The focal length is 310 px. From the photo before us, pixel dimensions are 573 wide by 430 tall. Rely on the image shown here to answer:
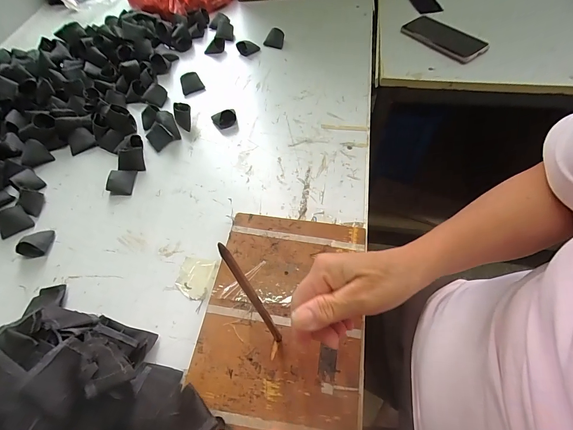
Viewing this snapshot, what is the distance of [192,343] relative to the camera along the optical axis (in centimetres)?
35.6

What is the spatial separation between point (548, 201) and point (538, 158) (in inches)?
20.23

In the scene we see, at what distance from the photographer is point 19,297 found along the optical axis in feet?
1.30

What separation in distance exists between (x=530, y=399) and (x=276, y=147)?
0.42 metres

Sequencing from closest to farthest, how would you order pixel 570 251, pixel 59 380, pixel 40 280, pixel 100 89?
1. pixel 570 251
2. pixel 59 380
3. pixel 40 280
4. pixel 100 89

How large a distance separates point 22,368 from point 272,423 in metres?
0.23

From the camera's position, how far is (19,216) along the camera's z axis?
449 mm

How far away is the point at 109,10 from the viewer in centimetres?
81.3

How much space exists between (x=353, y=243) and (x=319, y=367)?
0.15 metres

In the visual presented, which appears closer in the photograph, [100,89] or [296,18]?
[100,89]

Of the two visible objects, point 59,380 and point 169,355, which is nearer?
point 59,380

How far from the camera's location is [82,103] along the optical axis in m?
0.57

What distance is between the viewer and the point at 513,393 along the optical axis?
0.24m

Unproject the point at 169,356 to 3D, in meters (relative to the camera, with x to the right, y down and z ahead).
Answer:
(-0.132, 0.159, 0.348)

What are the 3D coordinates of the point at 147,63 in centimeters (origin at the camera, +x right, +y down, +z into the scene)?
(-27.8, -30.3, 61.9)

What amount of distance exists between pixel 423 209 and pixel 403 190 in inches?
4.41

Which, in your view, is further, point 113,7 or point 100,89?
point 113,7

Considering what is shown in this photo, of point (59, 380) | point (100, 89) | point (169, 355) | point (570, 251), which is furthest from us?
point (100, 89)

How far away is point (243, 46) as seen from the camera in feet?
2.10

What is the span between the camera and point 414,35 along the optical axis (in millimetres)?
651

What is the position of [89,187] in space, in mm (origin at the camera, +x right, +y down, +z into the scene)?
(-311, -43, 490)

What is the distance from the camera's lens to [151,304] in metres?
0.38

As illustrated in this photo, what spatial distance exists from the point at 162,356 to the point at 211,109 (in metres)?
0.42
